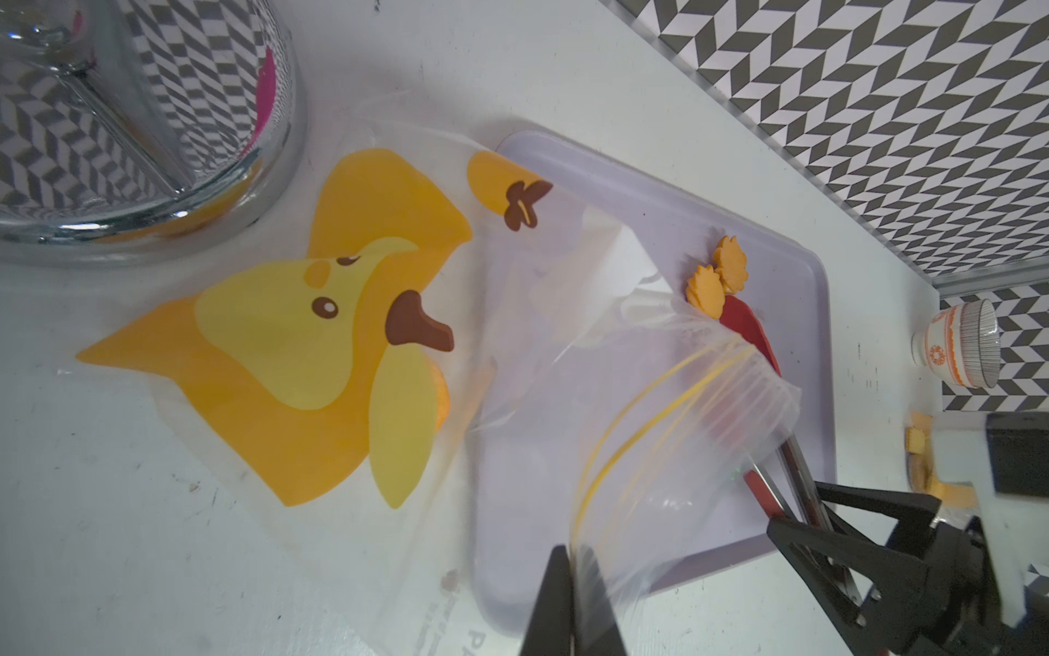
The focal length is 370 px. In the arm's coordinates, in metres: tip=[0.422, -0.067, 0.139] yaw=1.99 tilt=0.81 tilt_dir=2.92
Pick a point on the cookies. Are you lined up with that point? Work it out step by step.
Cookies: pixel (711, 279)
Where the gripper would land if it went straight down: (429, 477)
Gap right in the picture ≈ 0.222 m
Gap up in the picture ≈ 0.131 m
Picture right, in the arm's axes = (cos(yaw), sin(yaw)) = (cos(1.99), sin(1.99)) = (-0.407, 0.913)
Picture up, in the arm's axes = (-sin(yaw), cos(yaw)) = (-0.913, -0.407)
Move = gap right × picture right + gap up × picture up = 0.222 × (-0.407, 0.913) + 0.131 × (-0.913, -0.407) = (-0.210, 0.149) m
Target = tip + move = (0.422, -0.067) + (-0.210, 0.149) = (0.212, 0.082) m
Distance to move = √((-0.210)² + 0.149²) = 0.257 m
Lined up (within 0.02 m)? 0.257 ≥ 0.02, so no
